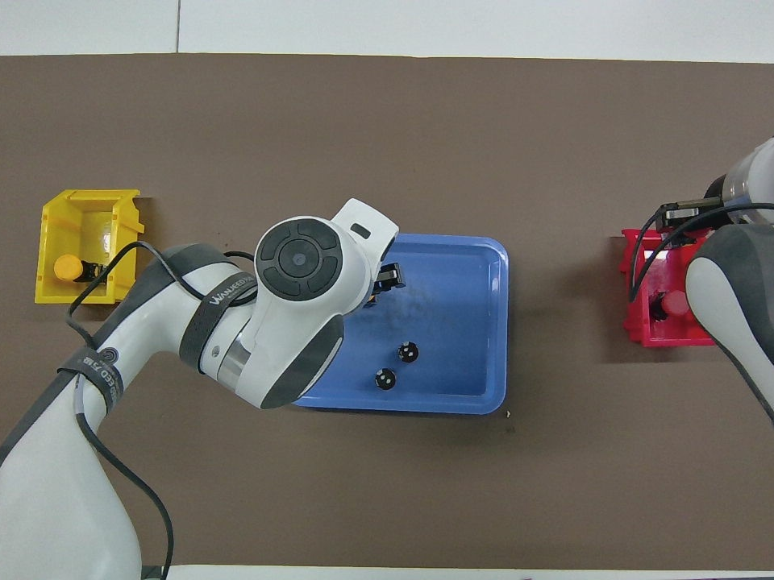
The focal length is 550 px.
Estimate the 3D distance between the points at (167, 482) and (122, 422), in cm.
11.5
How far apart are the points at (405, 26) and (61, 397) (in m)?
0.766
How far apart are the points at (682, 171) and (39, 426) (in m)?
0.901
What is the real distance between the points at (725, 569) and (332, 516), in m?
0.583
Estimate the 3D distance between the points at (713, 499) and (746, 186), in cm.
52.6
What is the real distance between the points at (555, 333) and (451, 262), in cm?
19.4
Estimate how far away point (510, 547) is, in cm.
81.4
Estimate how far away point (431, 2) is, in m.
0.915
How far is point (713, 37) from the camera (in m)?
0.907
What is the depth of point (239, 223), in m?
0.876
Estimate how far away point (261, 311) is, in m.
0.449
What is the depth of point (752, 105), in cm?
88.6
